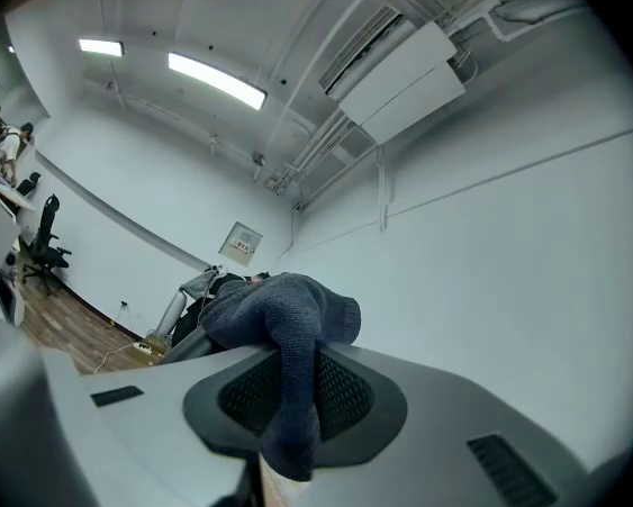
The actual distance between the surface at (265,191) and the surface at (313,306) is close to two hundred ninety-four centimetres.
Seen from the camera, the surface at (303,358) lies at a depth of eight centimetres.
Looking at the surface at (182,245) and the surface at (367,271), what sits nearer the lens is the surface at (367,271).
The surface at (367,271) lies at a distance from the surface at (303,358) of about one hundred seven centimetres.
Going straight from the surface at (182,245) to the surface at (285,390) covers two hundred fifty-eight centimetres.
